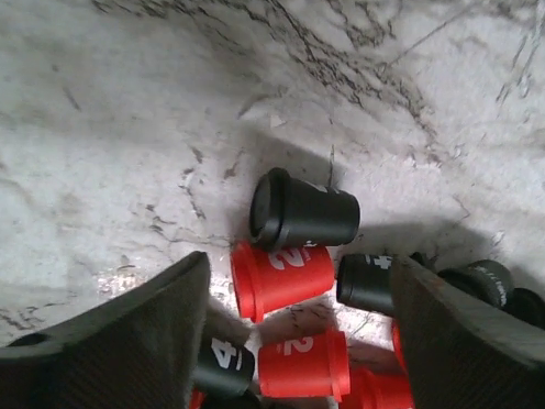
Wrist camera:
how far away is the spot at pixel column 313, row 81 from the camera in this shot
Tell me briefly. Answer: Roughly 190 millimetres from the viewpoint.
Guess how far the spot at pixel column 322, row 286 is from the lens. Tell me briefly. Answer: That's 193 millimetres.
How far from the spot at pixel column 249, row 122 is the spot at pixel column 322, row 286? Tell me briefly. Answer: About 80 millimetres.
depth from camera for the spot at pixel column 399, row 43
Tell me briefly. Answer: Its depth is about 188 millimetres.
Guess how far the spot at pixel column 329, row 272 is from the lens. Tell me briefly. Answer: Estimated at 192 millimetres.
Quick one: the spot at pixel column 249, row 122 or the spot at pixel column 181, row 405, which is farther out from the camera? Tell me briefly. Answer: The farther one is the spot at pixel column 249, row 122.
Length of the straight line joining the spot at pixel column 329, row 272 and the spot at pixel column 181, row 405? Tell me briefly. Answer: It's about 94 millimetres.
